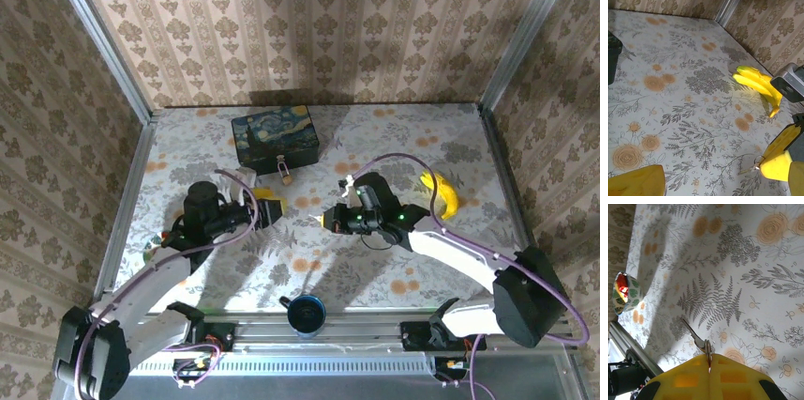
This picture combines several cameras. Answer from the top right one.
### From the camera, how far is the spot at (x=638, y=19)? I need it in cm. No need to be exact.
56

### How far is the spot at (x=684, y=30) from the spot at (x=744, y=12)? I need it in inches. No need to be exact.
13

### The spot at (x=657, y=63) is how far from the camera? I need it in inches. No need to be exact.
18

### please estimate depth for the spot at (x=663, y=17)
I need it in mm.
635

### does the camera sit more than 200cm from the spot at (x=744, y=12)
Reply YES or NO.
NO

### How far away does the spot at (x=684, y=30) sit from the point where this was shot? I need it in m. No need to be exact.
0.65

